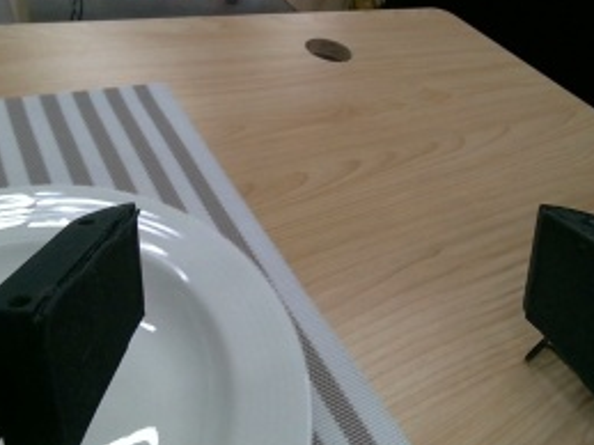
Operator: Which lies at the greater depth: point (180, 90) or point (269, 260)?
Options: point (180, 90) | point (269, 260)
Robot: point (180, 90)
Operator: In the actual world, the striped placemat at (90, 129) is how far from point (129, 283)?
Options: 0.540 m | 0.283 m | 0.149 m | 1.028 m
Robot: 0.283 m
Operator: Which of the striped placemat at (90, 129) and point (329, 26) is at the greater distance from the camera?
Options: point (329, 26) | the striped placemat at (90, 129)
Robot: point (329, 26)
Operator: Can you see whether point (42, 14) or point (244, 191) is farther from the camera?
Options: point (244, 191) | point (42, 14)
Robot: point (42, 14)
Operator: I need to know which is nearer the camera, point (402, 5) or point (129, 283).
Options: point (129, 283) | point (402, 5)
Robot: point (129, 283)
